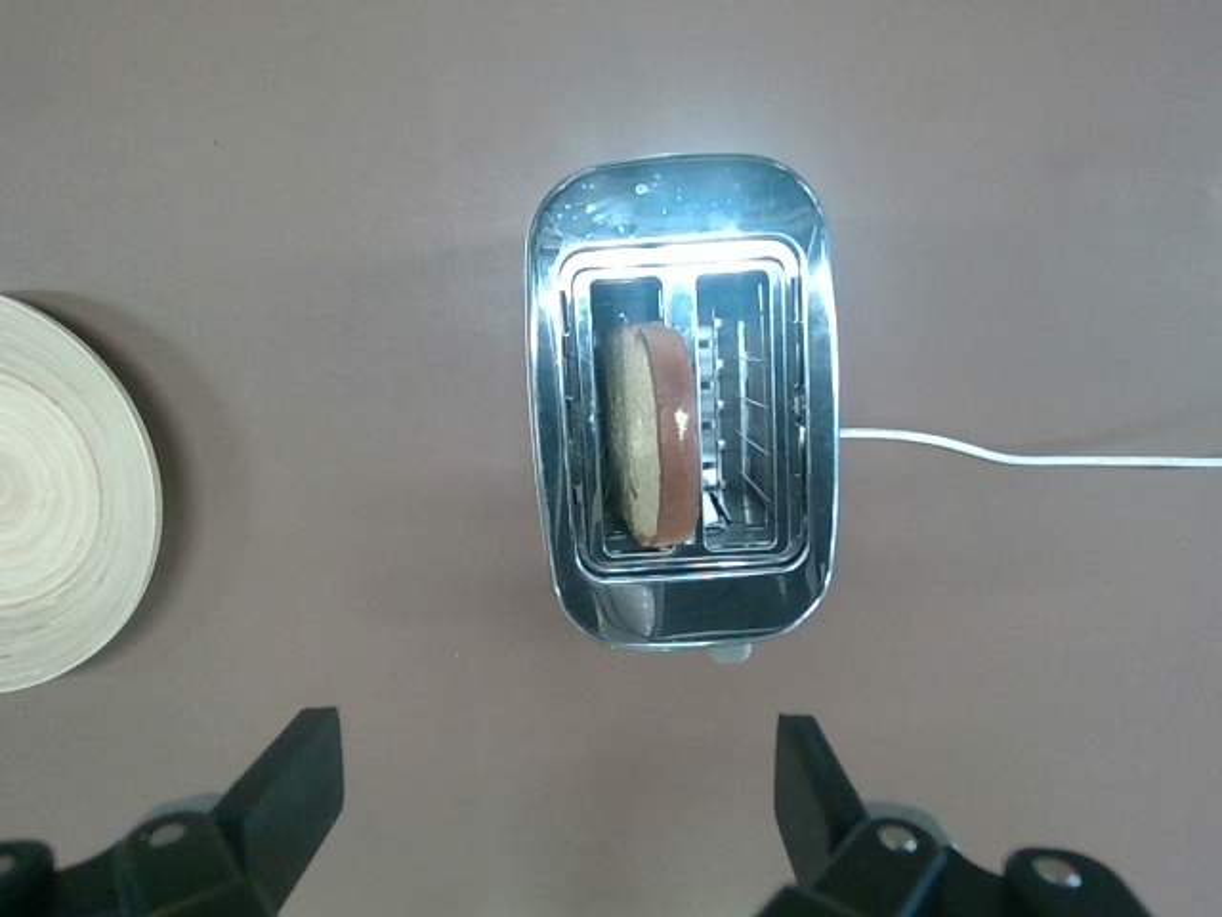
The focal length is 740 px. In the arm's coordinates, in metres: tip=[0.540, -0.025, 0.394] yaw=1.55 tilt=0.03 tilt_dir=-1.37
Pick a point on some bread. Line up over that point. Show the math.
Bread: pixel (646, 362)
Where the gripper would land: (603, 524)
Offset right in the picture ≈ 0.022 m
Offset up in the picture ≈ 0.082 m
Picture right, in the arm's axes = (cos(yaw), sin(yaw)) = (cos(1.55), sin(1.55)) = (0.021, 1.000)
Picture up, in the arm's axes = (-sin(yaw), cos(yaw)) = (-1.000, 0.021)
Move = offset right * picture right + offset up * picture up = 0.022 * (0.021, 1.000) + 0.082 * (-1.000, 0.021) = (-0.082, 0.024) m
New position = tip + move = (0.540, -0.025) + (-0.082, 0.024) = (0.458, -0.001) m
Length of the move = sqrt((-0.082)^2 + 0.024^2) = 0.085 m
Lined up before the move (within 0.02 m)? 0.085 >= 0.02, so no
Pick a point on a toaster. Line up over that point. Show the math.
Toaster: pixel (707, 247)
Where the gripper would land: (603, 524)
Offset right in the picture ≈ 0.053 m
Offset up in the picture ≈ 0.138 m
Picture right, in the arm's axes = (cos(yaw), sin(yaw)) = (cos(1.55), sin(1.55)) = (0.021, 1.000)
Picture up, in the arm's axes = (-sin(yaw), cos(yaw)) = (-1.000, 0.021)
Move = offset right * picture right + offset up * picture up = 0.053 * (0.021, 1.000) + 0.138 * (-1.000, 0.021) = (-0.137, 0.056) m
New position = tip + move = (0.540, -0.025) + (-0.137, 0.056) = (0.403, 0.031) m
Length of the move = sqrt((-0.137)^2 + 0.056^2) = 0.148 m
Lined up before the move (within 0.02 m)? 0.148 >= 0.02, so no
